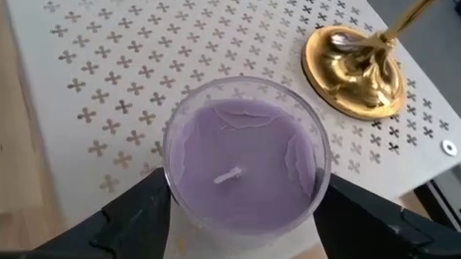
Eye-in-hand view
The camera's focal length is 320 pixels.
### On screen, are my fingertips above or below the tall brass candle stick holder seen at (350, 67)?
below

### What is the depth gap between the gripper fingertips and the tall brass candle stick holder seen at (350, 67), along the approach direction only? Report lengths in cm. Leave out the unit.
8.2

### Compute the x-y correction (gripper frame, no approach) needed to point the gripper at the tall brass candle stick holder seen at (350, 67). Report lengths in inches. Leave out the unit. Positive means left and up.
(-2.5, 1.0)

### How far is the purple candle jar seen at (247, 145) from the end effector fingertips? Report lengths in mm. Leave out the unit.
14

